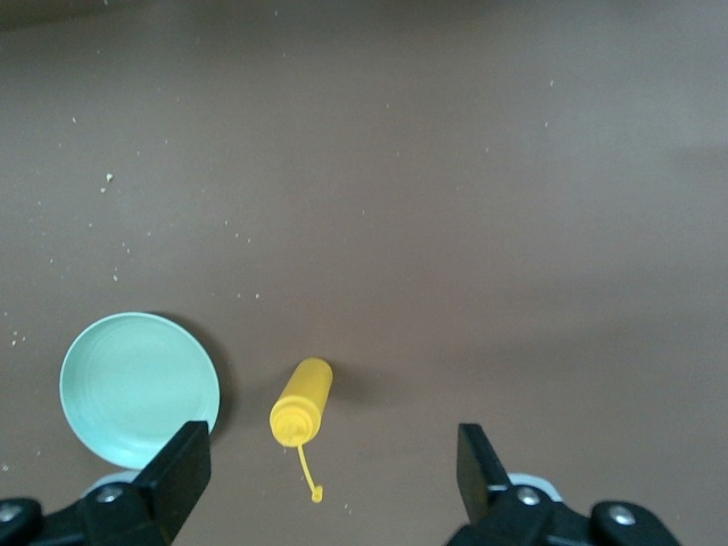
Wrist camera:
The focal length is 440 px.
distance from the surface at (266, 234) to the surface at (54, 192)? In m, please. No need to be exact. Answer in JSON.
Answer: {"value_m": 0.27}
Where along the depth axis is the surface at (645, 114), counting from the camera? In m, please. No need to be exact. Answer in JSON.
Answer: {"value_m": 0.50}
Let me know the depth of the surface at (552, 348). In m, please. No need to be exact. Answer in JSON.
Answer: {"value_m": 0.53}
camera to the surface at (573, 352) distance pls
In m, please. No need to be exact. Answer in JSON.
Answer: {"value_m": 0.53}
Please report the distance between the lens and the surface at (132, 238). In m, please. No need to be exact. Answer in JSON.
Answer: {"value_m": 0.54}
